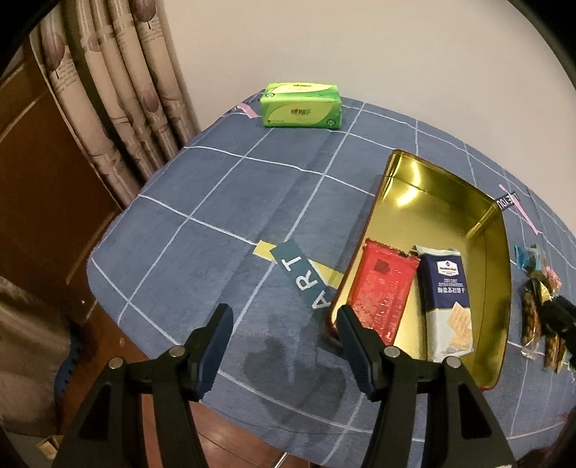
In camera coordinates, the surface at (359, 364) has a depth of 7.5 cm.
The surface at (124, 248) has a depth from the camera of 23.6 cm.
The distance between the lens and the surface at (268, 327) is 18.3 cm.
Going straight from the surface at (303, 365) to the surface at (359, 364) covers 10.4 cm.
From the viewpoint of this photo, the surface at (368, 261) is 19.7 cm away.
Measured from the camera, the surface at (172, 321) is 18.8 cm away.
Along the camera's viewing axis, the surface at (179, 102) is 58.7 cm out.
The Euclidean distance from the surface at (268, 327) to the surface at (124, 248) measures 21.4 cm.
